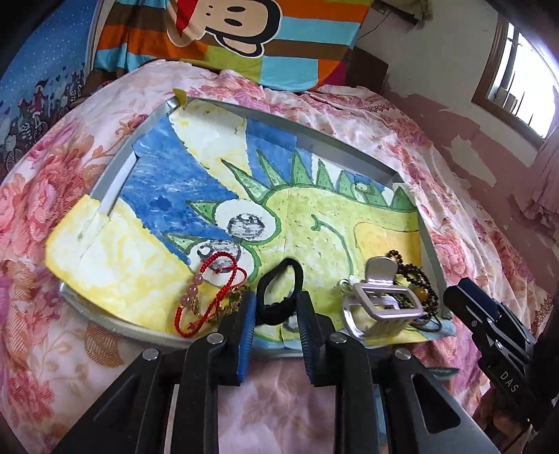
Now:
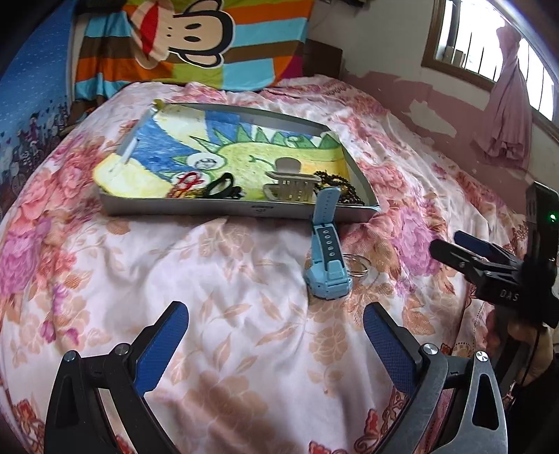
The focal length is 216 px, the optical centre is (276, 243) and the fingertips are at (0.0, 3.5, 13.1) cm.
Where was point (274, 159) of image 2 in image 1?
[344, 226]
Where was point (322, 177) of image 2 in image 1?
[400, 267]
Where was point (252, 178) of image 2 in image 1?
[318, 266]
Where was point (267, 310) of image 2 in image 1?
out of view
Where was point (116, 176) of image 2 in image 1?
[89, 248]
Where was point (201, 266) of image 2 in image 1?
[247, 444]
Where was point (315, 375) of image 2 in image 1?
out of view
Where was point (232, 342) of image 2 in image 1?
out of view
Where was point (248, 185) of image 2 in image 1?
[312, 281]
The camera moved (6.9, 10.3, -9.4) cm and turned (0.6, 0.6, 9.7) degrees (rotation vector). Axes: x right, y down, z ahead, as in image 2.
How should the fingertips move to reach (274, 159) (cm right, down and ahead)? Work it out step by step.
Match in image 1: (344, 226)
Lens distortion: small
Without the rotation = (344, 226) rotated by (-0.6, -0.6, -9.7) degrees = (338, 217)
Shift in x = 338 - 274 = 64 px
Pixels from centre = 338 - 276 = 62 px
Depth = (focal length * move right - pixels from centre * move ahead) / shift = (216 * 6.9 - 62 * (-9.4)) / 64 = (1490.4 - (-582.8)) / 64 = 2073.2 / 64 = 32.4 cm
Right of the camera ~ -0.2 cm
Down from the camera ~ -13.3 cm
From the fingertips = (right, down, depth) - fingertips = (-0.2, -13.3, 32.4) - (0.0, 3.5, 13.1) = (-0.2, -16.8, 19.3) cm
Would the fingertips close on that exact spot? no
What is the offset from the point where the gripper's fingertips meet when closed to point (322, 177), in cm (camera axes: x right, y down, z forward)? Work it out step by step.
Match in image 1: (400, 267)
Lens distortion: too large to triangulate
Depth by eye ~ 30.8 cm
Right of the camera ~ 7.0 cm
Down from the camera ~ -9.9 cm
From the fingertips = (right, down, depth) - fingertips = (7.0, -9.9, 30.8) - (0.0, 3.5, 13.1) = (7.0, -13.4, 17.7) cm
Would the fingertips close on that exact spot? no
